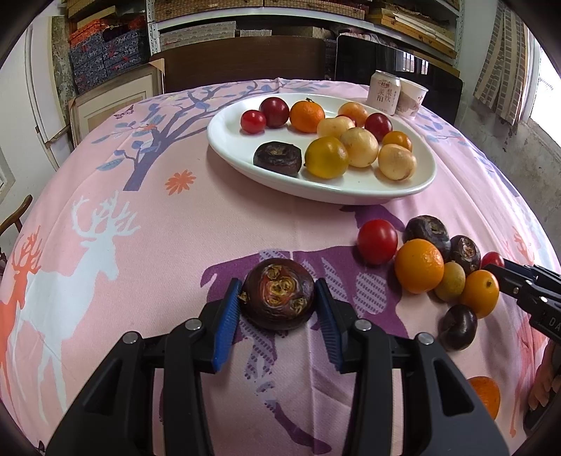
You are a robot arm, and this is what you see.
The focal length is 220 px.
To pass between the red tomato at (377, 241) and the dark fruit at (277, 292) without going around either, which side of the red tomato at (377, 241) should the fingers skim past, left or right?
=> Left
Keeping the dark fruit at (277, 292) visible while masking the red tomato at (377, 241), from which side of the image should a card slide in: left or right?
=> Right
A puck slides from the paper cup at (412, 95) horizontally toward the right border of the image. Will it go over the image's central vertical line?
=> No
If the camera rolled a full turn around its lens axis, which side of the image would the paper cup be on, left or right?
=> Right
